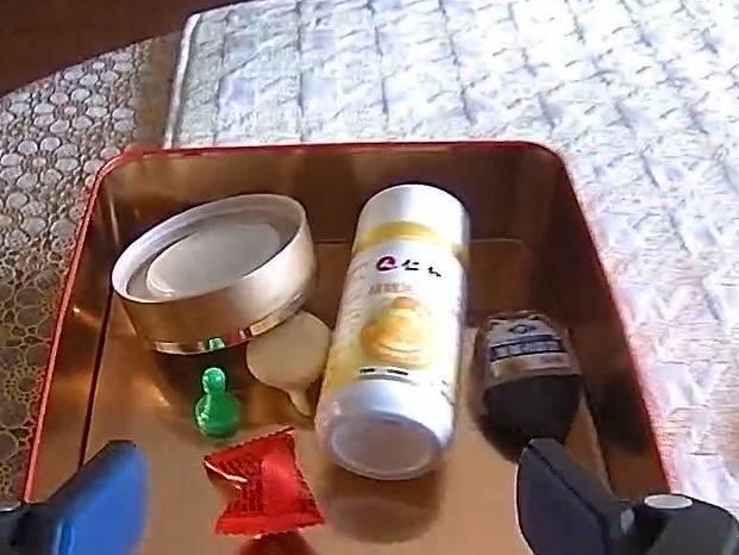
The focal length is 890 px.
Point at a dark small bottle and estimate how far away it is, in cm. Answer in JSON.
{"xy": [531, 381], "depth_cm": 30.3}
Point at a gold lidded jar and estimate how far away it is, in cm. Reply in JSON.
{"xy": [215, 286], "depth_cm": 29.8}
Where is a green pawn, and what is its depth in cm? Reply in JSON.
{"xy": [210, 401], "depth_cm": 30.3}
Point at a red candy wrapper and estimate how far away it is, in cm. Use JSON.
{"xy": [267, 482], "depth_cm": 26.4}
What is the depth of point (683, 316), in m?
0.35
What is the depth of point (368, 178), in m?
0.35
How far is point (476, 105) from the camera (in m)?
0.46
